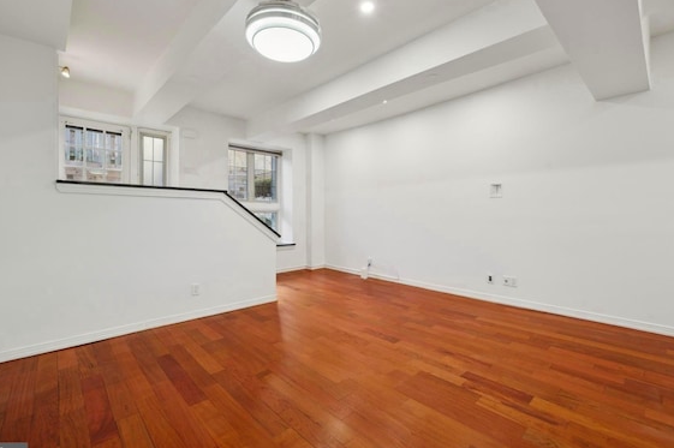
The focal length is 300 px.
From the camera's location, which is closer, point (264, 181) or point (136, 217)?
point (136, 217)

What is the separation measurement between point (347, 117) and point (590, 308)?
14.0 ft

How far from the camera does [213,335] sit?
2.92 metres

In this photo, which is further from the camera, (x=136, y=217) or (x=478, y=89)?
(x=478, y=89)

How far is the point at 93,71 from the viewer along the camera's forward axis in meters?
3.63

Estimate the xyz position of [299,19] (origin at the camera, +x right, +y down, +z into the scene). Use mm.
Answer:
(-262, -1426, 2026)

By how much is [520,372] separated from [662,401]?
752mm

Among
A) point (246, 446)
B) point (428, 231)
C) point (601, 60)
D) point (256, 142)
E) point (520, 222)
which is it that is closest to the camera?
point (246, 446)

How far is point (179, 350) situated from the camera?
2607 mm

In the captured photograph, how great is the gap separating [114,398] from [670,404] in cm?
349

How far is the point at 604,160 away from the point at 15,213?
5640mm

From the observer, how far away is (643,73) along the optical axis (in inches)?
104

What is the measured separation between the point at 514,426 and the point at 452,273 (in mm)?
2975

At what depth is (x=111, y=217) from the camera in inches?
111

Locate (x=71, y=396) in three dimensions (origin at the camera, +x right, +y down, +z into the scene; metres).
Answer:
(-1.71, 1.11, 1.92)

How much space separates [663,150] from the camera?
2972 millimetres

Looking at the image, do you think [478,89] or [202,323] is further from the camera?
[478,89]

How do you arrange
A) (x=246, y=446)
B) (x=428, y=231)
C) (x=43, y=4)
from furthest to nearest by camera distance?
(x=428, y=231), (x=43, y=4), (x=246, y=446)

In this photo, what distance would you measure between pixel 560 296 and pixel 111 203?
4967 millimetres

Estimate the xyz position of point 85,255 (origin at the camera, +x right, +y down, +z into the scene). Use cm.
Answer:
(-231, 28, 269)

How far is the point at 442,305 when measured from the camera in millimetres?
3962

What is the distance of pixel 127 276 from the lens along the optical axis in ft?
9.60

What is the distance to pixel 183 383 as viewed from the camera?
209 cm
